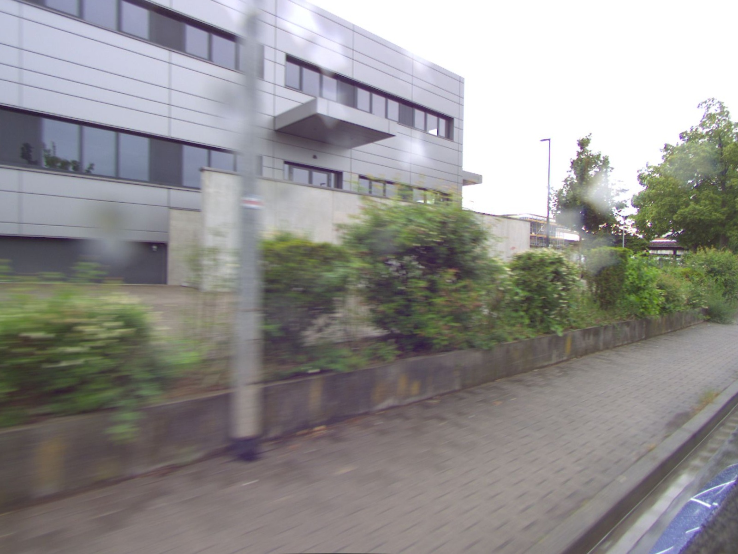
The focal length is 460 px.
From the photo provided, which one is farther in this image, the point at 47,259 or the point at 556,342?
the point at 47,259

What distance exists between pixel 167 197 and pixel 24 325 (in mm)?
13162

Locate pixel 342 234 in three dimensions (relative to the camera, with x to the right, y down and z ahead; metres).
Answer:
(-0.27, -0.41, 4.59)

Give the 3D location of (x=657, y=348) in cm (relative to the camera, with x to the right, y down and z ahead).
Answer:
(527, 126, 883)

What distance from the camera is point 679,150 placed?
30.2m

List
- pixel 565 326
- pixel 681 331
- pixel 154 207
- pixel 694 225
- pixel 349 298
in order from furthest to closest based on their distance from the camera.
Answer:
pixel 694 225 > pixel 154 207 > pixel 681 331 > pixel 565 326 > pixel 349 298

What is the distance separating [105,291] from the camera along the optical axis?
2.94 m

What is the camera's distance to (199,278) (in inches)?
138

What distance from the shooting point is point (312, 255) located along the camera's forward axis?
4.08 m

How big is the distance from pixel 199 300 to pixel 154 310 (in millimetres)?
324

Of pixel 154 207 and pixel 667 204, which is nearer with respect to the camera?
pixel 154 207

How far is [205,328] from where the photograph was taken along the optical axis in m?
3.52

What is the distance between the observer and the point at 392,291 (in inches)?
186

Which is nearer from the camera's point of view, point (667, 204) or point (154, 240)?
point (154, 240)

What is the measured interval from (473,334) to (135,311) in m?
3.97

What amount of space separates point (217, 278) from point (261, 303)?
0.40 metres

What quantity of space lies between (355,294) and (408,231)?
0.80 meters

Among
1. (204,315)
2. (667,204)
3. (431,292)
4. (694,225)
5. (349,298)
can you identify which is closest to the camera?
(204,315)

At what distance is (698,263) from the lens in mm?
14039

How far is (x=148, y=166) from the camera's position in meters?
14.3

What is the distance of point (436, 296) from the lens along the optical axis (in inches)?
192

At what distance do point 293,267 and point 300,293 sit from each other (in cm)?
22

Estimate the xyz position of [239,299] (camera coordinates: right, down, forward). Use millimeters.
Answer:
(-910, 150, 3155)
